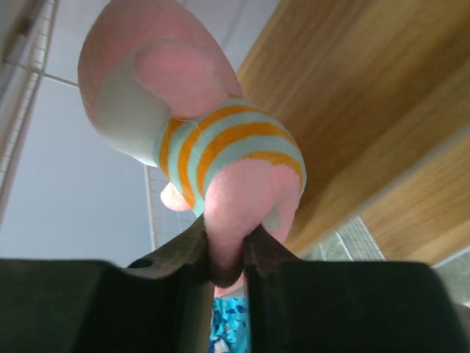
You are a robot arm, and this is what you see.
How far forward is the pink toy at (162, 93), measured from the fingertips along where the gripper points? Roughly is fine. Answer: 3 centimeters or so.
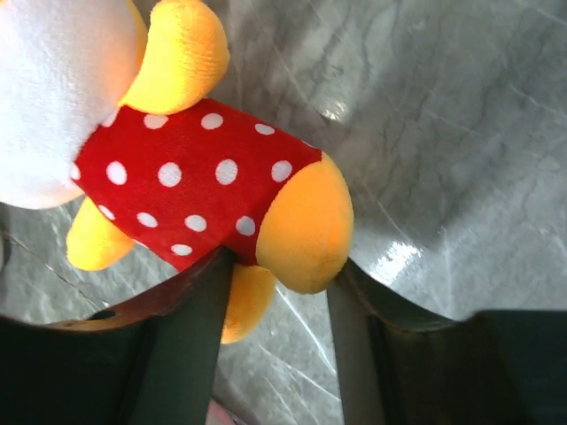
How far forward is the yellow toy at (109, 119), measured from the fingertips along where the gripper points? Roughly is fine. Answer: 2 centimeters or so.
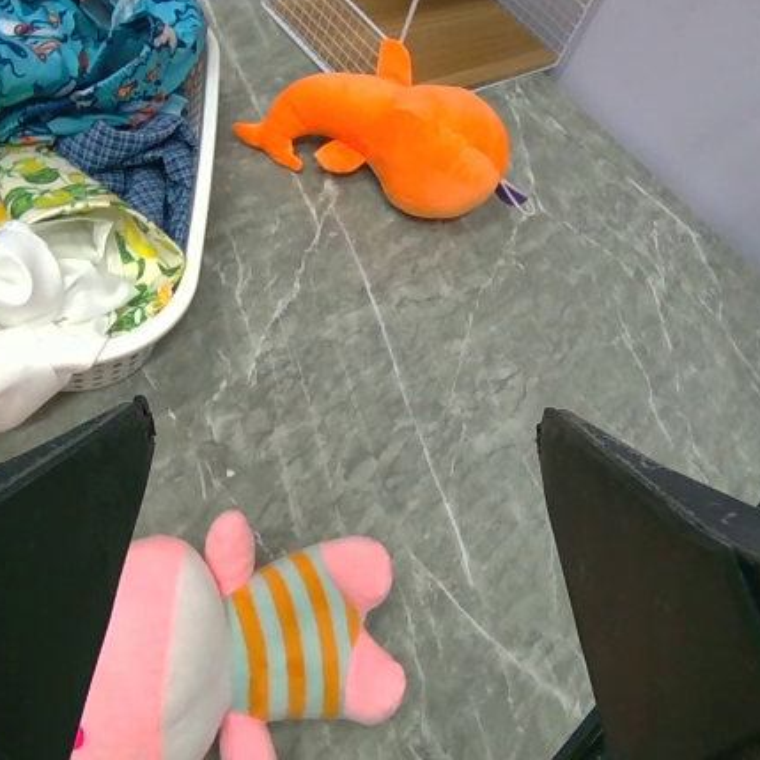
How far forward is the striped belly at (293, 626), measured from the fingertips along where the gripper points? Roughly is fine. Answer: 3 centimeters or so.
